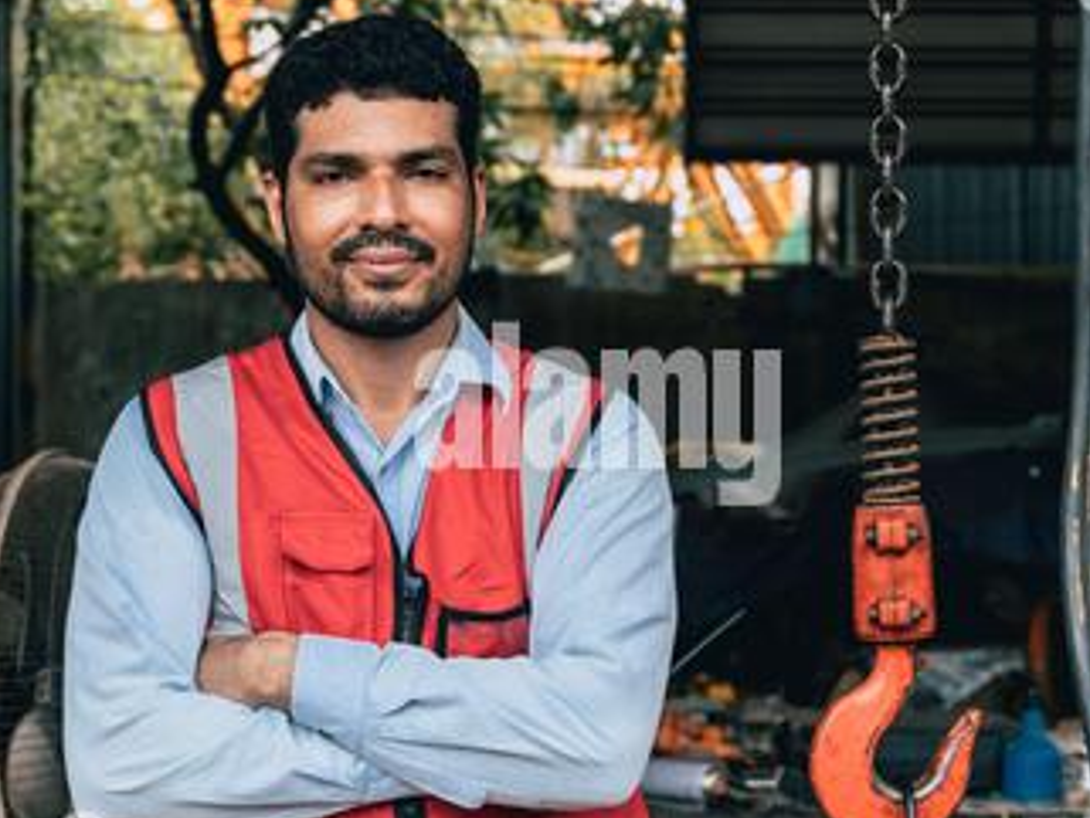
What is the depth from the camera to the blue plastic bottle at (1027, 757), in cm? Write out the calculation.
Opposite edges: (1032, 699), (1031, 804)
Physical span across the view ≈ 25.4 cm
Span in the image = sqrt((1032 - 1031)^2 + (804 - 699)^2) = 105 px
Focal length ≈ 1930 px
Distance = focal length * physical span / span in the image = 1930 * 25.4 / 105 = 466.9 cm
